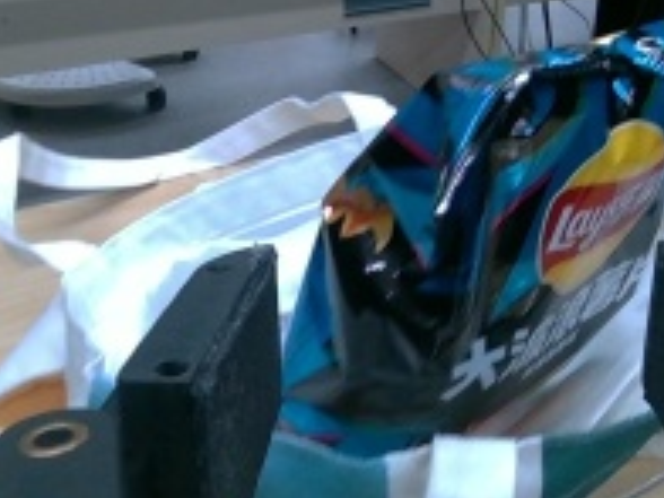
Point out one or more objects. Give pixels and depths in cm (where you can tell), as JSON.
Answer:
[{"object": "blue chip bag", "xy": [509, 221], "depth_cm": 19.4}, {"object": "white tote bag", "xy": [177, 259]}]

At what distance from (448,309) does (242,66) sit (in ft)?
6.456

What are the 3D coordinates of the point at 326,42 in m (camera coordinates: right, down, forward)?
(-0.010, -0.620, 2.226)

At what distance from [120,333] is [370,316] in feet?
0.433

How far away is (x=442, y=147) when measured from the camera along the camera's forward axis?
0.189m

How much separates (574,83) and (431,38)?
1.697 m

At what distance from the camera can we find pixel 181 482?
73mm

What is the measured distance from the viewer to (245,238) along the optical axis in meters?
0.385

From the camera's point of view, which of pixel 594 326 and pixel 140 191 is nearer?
pixel 594 326

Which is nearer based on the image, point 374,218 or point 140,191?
point 374,218

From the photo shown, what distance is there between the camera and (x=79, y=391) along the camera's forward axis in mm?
269

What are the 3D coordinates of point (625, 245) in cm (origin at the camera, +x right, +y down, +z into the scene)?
(9.8, -0.1, 23.9)

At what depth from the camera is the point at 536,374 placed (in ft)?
0.823

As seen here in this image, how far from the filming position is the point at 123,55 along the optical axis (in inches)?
55.63

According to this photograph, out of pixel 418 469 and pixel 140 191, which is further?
pixel 140 191

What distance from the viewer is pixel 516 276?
0.671 ft

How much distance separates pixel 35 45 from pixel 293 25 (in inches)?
18.86

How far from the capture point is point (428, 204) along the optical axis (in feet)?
0.659
